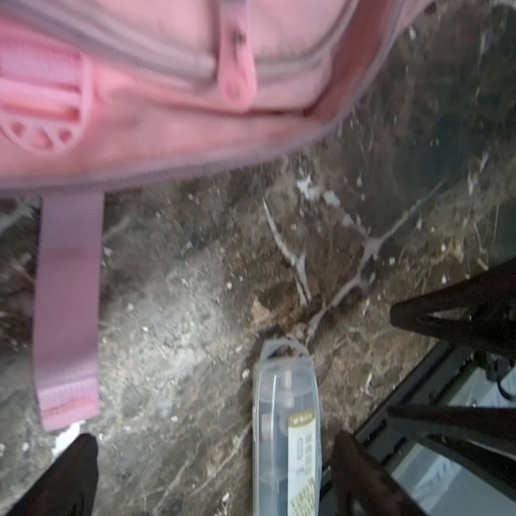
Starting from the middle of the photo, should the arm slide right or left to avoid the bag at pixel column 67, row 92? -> right
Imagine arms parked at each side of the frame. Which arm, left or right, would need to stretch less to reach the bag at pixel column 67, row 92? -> left
